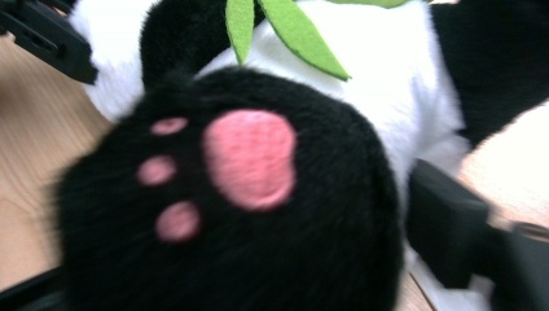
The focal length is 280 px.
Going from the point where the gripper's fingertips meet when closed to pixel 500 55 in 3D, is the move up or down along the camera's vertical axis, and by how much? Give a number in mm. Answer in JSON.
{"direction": "up", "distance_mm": 36}

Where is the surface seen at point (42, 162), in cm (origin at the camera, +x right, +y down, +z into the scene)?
(-15.7, 0.5, 18.9)

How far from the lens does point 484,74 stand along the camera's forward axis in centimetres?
8.6

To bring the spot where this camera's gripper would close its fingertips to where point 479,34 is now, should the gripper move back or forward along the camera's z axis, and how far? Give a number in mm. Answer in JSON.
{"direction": "back", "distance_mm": 28}

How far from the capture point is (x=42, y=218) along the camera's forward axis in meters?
0.165

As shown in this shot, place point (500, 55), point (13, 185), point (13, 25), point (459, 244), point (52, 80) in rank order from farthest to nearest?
point (52, 80)
point (13, 185)
point (13, 25)
point (500, 55)
point (459, 244)

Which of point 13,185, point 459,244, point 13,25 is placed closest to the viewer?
point 459,244

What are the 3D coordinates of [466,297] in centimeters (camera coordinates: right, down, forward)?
(9.4, 6.9, 13.5)

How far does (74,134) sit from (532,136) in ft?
1.055

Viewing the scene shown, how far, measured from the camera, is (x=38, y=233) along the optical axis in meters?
0.160

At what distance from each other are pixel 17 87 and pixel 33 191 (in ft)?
0.380

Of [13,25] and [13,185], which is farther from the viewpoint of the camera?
[13,185]

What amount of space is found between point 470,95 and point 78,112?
249 millimetres

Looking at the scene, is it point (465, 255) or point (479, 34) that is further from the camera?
point (479, 34)

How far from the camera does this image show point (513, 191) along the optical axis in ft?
0.553

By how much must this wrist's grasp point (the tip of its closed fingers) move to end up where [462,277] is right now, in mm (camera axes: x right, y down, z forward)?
(29, 18, -56)

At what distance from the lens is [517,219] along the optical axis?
159mm

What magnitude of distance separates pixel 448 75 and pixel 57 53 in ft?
0.564

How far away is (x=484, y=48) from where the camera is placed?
84 mm

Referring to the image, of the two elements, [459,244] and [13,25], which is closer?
[459,244]

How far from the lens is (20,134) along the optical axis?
8.03 inches

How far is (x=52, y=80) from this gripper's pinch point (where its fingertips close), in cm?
24.3

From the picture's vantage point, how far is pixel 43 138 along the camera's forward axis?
201mm

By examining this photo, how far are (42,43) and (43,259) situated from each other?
0.371 feet

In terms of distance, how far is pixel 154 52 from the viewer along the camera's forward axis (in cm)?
9.0

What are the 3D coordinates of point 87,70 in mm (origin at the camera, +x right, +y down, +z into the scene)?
(-97, -44, 145)
